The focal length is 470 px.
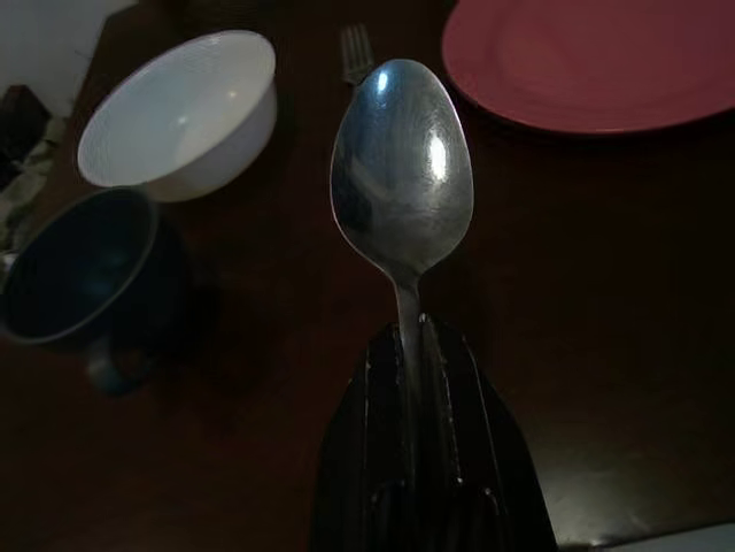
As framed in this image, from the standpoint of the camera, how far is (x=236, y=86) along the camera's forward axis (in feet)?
1.173

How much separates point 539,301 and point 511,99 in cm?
11.9

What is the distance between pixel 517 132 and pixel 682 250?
0.107 metres

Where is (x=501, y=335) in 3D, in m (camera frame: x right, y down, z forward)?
(0.056, 0.027, 0.206)

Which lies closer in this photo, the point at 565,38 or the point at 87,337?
the point at 87,337

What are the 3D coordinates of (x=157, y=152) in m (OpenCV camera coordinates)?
(-0.161, -0.091, 0.352)

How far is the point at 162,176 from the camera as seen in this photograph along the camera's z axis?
0.290 m

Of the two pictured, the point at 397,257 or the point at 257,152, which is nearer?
the point at 397,257

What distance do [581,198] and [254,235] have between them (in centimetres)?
18.7

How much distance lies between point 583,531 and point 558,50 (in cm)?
24.8

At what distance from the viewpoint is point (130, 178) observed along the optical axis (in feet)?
1.077

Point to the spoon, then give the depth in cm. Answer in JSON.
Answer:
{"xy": [400, 184], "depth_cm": 12.0}

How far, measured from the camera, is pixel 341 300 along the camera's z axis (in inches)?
9.72

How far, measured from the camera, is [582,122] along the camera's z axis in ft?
0.762

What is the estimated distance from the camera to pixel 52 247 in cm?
25.8

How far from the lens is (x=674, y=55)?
0.242 metres

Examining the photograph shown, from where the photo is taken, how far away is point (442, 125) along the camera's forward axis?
123 millimetres

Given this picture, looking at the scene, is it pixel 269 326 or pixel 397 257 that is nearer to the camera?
pixel 397 257
